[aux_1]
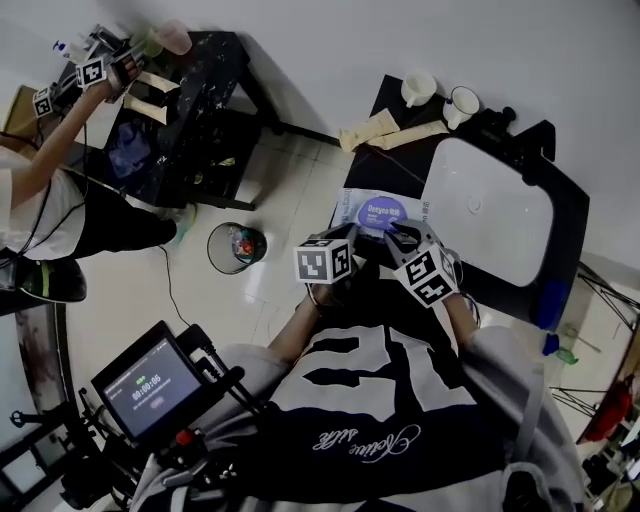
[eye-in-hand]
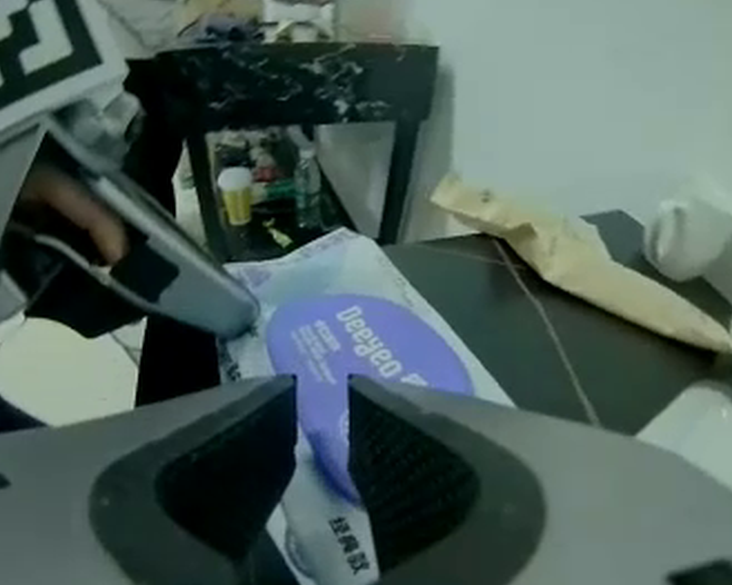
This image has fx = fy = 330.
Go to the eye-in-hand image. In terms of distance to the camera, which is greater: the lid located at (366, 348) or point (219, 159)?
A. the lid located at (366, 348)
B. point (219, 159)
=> B.
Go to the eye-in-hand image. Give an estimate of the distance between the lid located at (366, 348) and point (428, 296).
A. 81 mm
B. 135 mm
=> A.
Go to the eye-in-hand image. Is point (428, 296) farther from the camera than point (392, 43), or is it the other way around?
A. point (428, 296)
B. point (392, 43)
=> B.
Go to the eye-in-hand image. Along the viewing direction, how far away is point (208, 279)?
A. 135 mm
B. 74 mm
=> A.
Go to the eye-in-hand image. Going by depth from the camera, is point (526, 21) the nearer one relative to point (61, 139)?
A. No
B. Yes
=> A.
